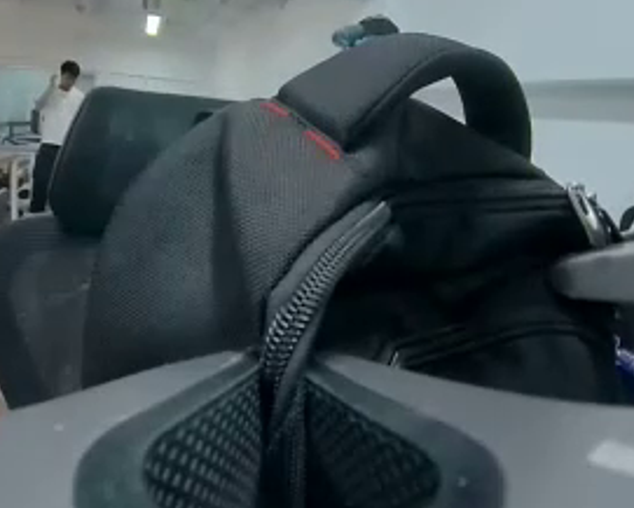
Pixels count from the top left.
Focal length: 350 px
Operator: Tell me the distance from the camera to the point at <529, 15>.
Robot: 1.32 metres
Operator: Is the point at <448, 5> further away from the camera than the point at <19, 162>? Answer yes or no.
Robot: no
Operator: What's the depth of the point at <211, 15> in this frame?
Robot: 4.26 metres
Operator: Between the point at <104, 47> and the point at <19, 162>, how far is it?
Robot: 2.34 metres
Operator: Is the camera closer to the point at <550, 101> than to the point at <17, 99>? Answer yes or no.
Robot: yes
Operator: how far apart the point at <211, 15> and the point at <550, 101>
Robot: 4.79 metres
